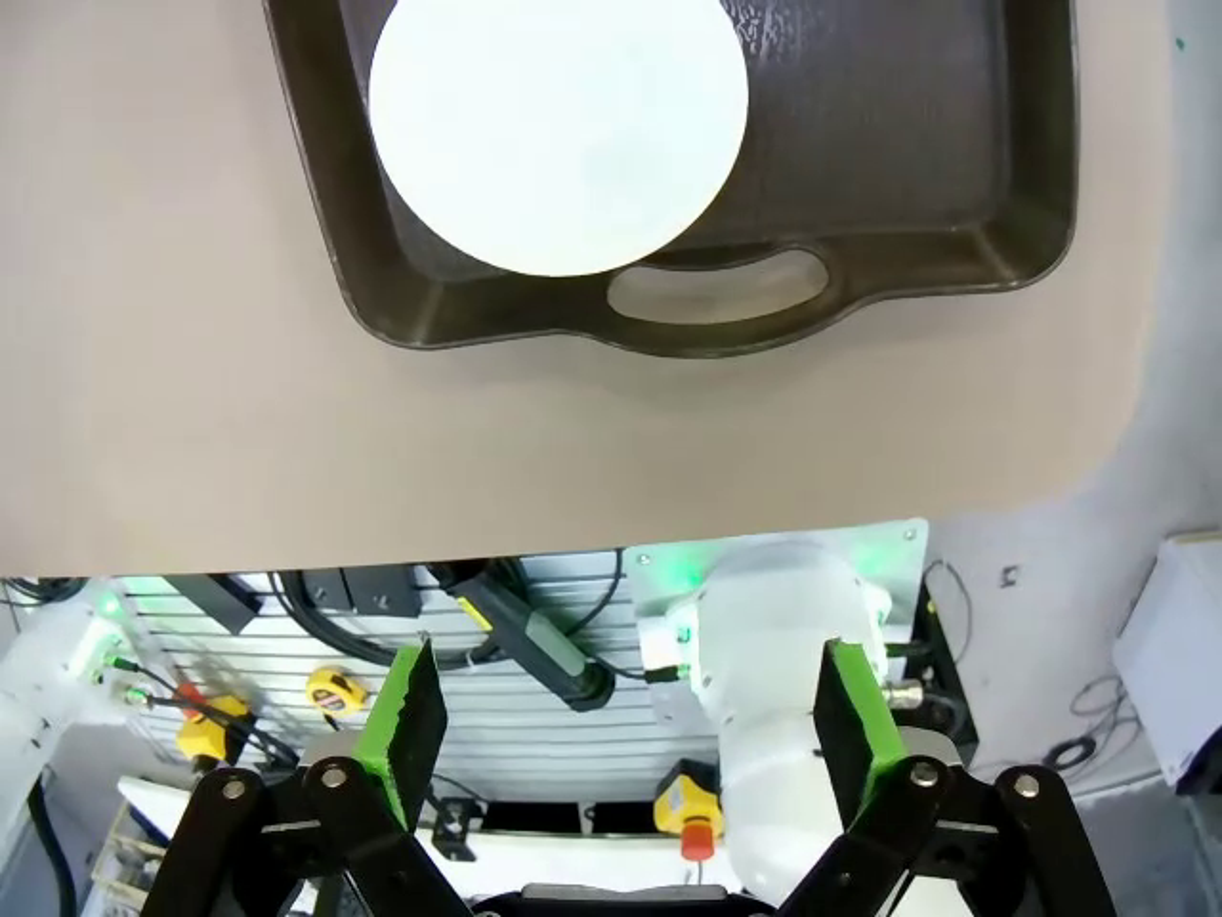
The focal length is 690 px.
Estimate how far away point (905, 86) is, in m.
0.213
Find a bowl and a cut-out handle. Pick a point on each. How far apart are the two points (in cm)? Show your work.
Bowl: pixel (558, 134), depth ≈ 18.6 cm
Cut-out handle: pixel (716, 291), depth ≈ 26.0 cm
Gap in the image plane ≈ 6.3 cm
Depth gap = 26.0 − 18.6 = 7.4 cm
Straight-line distance = √(gap in the image plane² + depth gap²) = √(6.3² + 7.4²) = 9.7 cm
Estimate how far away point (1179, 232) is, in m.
1.036
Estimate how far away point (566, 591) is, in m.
0.582
